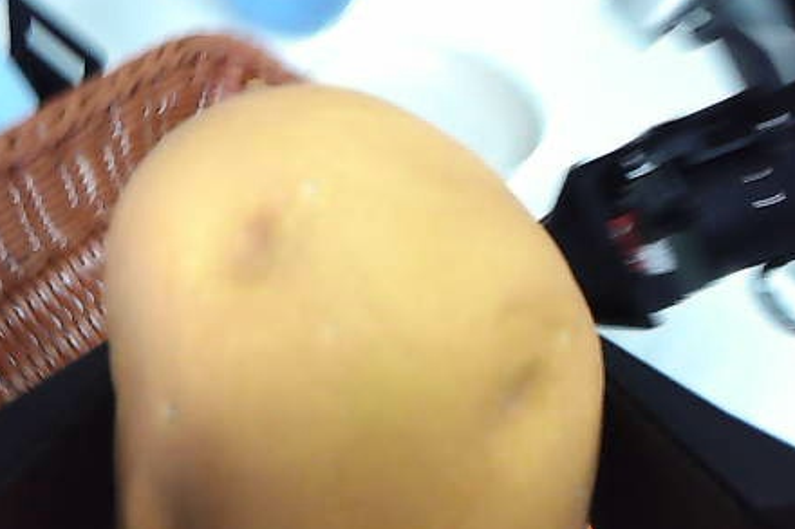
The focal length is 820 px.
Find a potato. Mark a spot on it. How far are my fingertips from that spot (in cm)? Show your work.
Where the fingertips would meet: pixel (352, 345), depth ~ 13.3 cm
Potato: pixel (349, 360), depth ~ 7.6 cm
Ahead = object depth - fingertip depth = 7.6 - 13.3 = -5.7 cm
Right of the fingertips ~ 0.0 cm
Down from the fingertips ~ -1.0 cm
Straight-line distance = sqrt(ahead**2 + right**2 + down**2) = sqrt((-5.7)**2 + 0.0**2 + (-1.0)**2) = 5.8 cm
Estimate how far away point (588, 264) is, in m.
0.304
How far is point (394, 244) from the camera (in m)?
0.082
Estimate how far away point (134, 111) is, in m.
0.407
